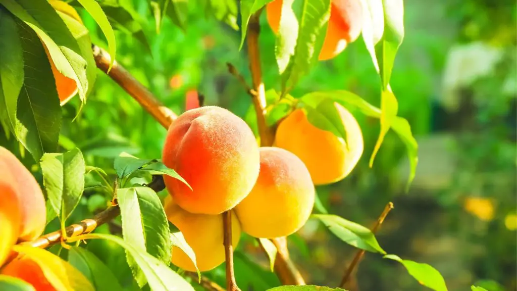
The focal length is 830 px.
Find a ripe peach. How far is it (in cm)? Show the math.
Pixel: (211, 160)
Edge pixels: (210, 106), (212, 213)
Span in pixels = sqrt((212 - 210)**2 + (213 - 106)**2) = 107 px
Physical span ~ 7.6 cm
Distance = focal length * physical span / span in pixels = 830 * 7.6 / 107 = 59.0 cm
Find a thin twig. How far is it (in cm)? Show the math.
Pixel: (89, 222)
Edge pixels: (24, 244), (164, 183)
Span in pixels = sqrt((164 - 24)**2 + (244 - 183)**2) = 153 px
Physical span ~ 9.7 cm
Distance = focal length * physical span / span in pixels = 830 * 9.7 / 153 = 52.6 cm
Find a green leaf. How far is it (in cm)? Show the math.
Pixel: (37, 98)
Edge pixels: (27, 26), (38, 160)
Span in pixels = sqrt((38 - 27)**2 + (160 - 26)**2) = 134 px
Physical span ~ 8.9 cm
Distance = focal length * physical span / span in pixels = 830 * 8.9 / 134 = 55.1 cm
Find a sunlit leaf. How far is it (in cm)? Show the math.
Pixel: (144, 225)
Edge pixels: (135, 187), (144, 283)
Span in pixels = sqrt((144 - 135)**2 + (283 - 187)**2) = 96 px
Physical span ~ 6.0 cm
Distance = focal length * physical span / span in pixels = 830 * 6.0 / 96 = 51.9 cm
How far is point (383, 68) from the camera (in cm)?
61.1
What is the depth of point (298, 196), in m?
0.641
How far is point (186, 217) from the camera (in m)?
0.614
